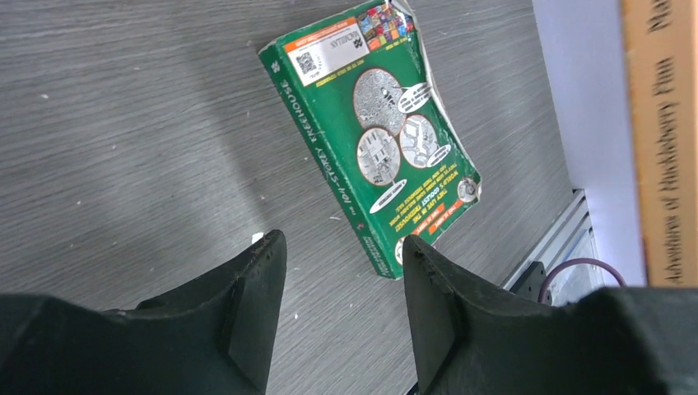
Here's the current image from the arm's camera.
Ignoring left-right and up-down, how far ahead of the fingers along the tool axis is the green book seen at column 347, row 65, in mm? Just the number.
155

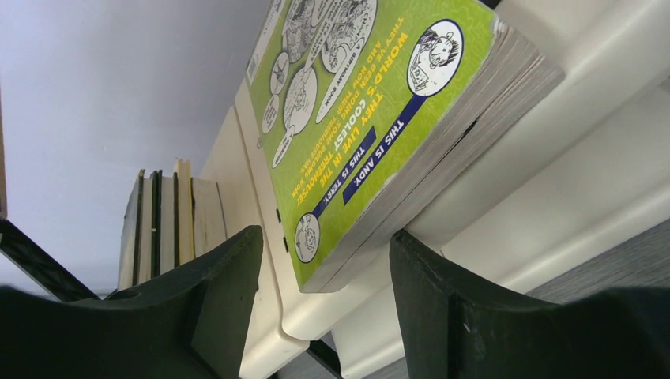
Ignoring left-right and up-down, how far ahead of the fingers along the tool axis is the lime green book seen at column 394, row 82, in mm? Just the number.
22

